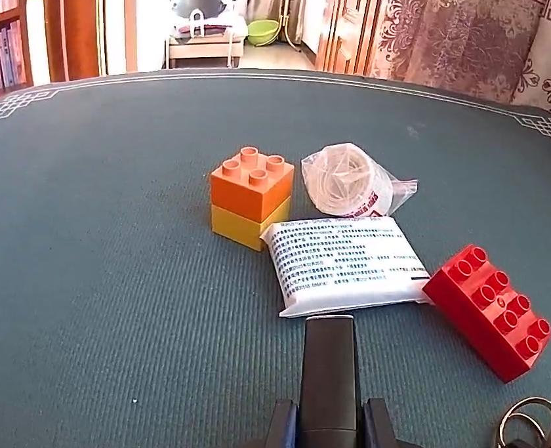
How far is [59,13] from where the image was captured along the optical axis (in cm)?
103.2

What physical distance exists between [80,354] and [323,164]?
5.86 inches

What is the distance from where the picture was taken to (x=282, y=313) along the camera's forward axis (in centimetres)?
17.0

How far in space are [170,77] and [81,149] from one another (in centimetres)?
16.4

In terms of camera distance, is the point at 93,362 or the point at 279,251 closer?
the point at 93,362

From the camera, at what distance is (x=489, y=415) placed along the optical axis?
5.65 inches

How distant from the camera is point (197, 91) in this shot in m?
0.388

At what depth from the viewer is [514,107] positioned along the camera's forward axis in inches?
18.56

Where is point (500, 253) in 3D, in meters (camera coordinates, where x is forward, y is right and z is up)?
(0.230, 0.143, -0.014)

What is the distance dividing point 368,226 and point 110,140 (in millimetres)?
223

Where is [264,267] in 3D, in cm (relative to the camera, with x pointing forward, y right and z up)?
(20.6, -0.6, -2.2)

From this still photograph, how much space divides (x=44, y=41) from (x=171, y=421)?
1.255m

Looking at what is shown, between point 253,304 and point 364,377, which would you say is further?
point 253,304

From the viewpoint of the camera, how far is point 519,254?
232 mm

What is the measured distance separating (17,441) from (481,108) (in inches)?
20.99

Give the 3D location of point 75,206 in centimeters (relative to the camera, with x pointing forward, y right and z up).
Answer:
(24.1, -13.0, 1.7)

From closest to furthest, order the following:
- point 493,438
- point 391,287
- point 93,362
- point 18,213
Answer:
point 493,438
point 93,362
point 391,287
point 18,213

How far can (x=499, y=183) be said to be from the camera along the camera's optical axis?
30.1cm

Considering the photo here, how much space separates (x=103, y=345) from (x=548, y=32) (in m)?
0.592

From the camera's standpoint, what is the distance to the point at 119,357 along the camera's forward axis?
0.160 m

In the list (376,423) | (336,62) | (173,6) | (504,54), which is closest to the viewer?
(376,423)

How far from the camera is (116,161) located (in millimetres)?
283

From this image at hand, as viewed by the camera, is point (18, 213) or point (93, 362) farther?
point (18, 213)
